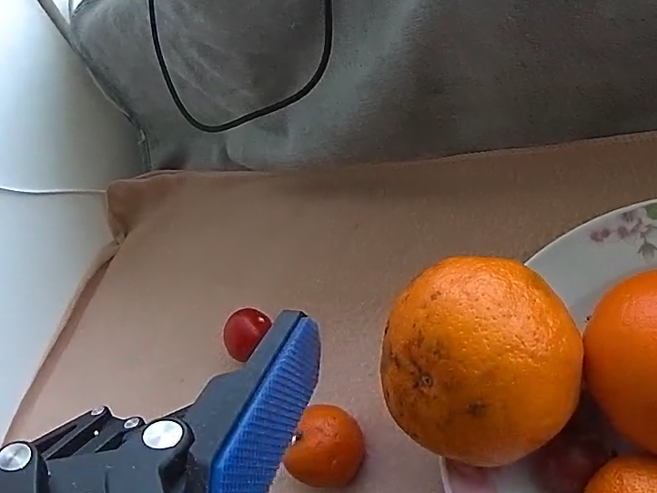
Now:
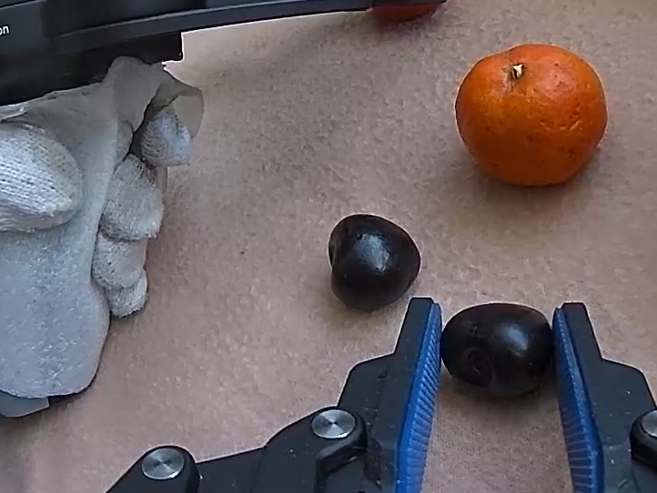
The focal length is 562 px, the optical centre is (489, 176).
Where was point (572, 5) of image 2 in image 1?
[352, 341]
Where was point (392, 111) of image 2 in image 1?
hidden
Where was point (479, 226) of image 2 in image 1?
out of view
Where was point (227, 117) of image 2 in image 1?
hidden
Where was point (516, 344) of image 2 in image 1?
out of view
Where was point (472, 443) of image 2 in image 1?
out of view
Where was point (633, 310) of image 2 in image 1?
out of view
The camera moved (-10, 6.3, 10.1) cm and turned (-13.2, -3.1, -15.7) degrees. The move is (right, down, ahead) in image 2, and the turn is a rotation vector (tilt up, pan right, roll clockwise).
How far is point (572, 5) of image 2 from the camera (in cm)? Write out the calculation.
In image 1: (352, 341)
Lens distortion: too large to triangulate
Estimated depth ≈ 19.8 cm
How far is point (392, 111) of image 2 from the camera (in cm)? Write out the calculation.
In image 1: hidden, so can't triangulate
Estimated depth ≈ 18.7 cm
